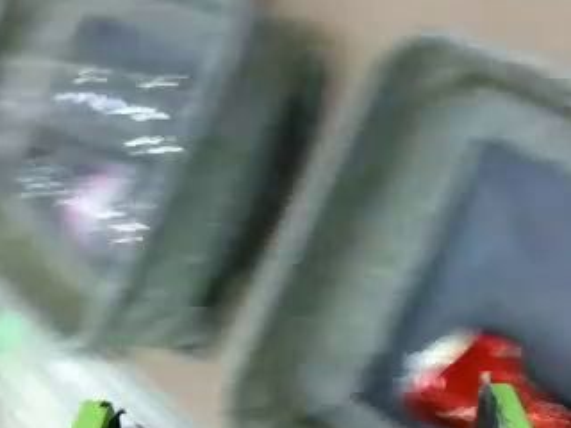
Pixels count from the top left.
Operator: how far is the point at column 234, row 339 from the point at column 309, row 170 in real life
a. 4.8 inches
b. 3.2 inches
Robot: a
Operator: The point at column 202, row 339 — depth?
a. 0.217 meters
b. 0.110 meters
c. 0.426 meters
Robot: c
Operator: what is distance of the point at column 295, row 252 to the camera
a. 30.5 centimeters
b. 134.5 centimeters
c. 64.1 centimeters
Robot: a
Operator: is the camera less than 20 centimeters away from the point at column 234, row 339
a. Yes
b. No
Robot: b
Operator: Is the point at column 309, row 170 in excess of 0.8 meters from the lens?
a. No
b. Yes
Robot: a
